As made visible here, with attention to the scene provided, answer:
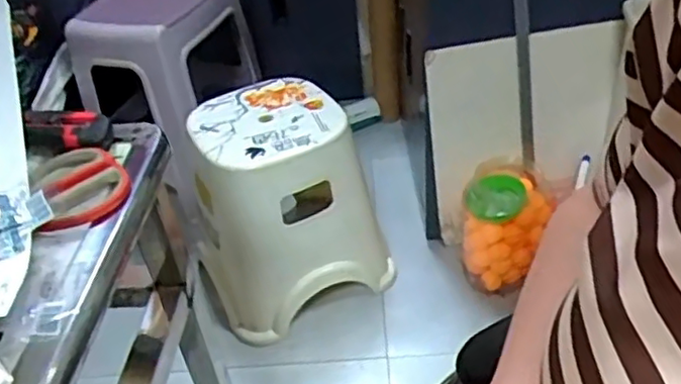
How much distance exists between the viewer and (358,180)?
1184 mm

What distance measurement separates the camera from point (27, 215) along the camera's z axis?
1.426 ft

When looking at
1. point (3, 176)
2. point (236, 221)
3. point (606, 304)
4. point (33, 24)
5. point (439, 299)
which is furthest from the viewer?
point (33, 24)

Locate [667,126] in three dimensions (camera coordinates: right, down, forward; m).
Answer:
(0.111, -0.022, 0.223)

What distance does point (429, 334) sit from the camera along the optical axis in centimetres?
119.9

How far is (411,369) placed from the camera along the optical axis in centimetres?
116.8

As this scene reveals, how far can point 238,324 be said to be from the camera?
4.030 ft

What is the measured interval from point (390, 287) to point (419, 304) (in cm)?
7.8

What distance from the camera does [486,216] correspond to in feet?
3.903

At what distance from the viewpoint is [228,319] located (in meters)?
1.273

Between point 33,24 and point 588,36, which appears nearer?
point 588,36

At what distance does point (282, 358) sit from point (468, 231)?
420mm

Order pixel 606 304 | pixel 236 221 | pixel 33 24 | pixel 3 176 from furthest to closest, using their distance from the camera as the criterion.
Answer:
pixel 33 24
pixel 236 221
pixel 3 176
pixel 606 304

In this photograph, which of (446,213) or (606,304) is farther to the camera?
(446,213)

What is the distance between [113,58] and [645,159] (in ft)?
4.264

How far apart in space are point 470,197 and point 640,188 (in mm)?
985

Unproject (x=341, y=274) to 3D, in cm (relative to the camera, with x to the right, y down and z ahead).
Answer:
(0.1, 15.6, 124.6)

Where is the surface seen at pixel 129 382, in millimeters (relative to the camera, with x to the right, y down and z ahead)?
(-230, 208, 718)

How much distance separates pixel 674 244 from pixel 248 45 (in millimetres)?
1627

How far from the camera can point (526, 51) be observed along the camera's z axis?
3.692 ft

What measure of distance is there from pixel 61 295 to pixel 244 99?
85.7 cm

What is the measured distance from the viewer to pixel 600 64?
1.168 m
